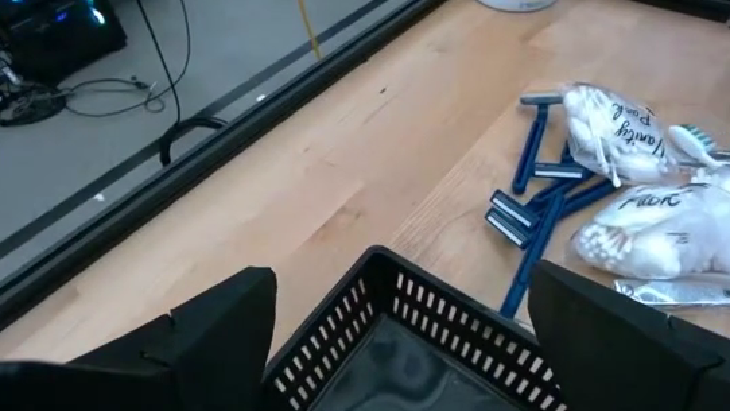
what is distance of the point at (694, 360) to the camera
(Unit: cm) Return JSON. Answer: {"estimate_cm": 6.1}
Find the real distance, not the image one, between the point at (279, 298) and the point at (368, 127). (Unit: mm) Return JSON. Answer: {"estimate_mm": 180}
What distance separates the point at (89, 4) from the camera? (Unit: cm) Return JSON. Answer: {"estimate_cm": 200.7}
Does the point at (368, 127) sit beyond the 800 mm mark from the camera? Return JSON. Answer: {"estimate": false}
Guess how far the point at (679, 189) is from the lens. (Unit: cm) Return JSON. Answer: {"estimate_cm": 26.7}
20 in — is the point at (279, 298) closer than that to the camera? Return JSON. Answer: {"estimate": true}
